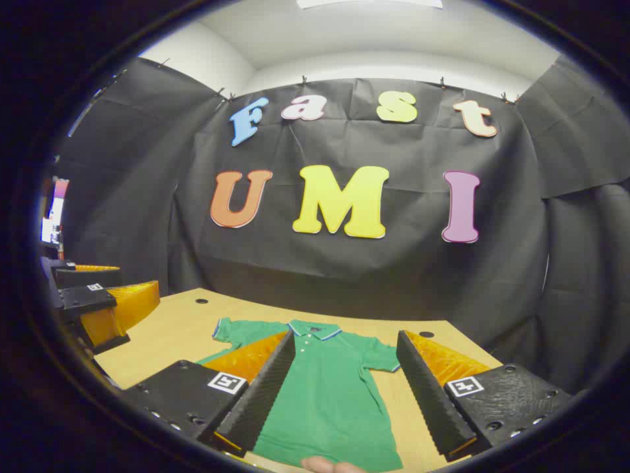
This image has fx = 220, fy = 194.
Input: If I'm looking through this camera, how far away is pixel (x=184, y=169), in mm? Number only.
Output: 1006
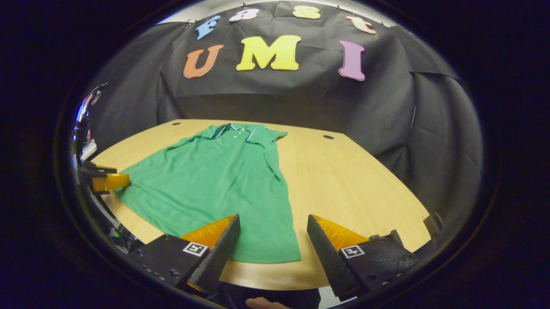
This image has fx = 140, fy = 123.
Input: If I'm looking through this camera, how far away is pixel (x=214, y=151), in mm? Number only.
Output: 369
